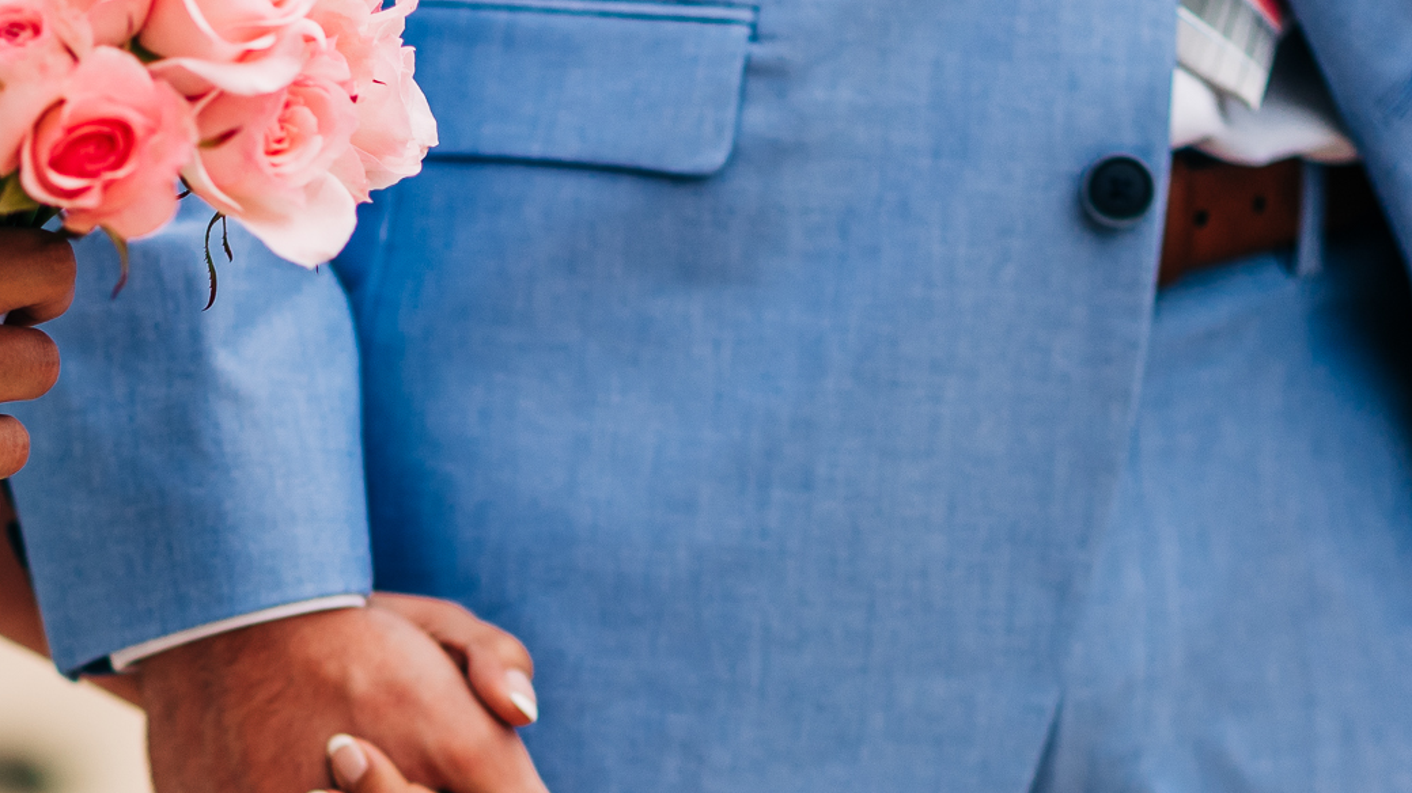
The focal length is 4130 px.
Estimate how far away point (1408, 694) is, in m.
1.849
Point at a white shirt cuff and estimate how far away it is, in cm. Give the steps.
Location: (228, 629)
Opposite edges: (106, 659), (356, 595)
Span in pixels = sqrt((356 - 106)^2 + (659 - 595)^2) = 258 px
Actual span: about 11.0 cm
Distance from the camera = focal length * actual span / span in pixels = 4130 * 11.0 / 258 = 176.1 cm
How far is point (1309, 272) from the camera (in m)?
1.839
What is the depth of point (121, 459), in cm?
171.4
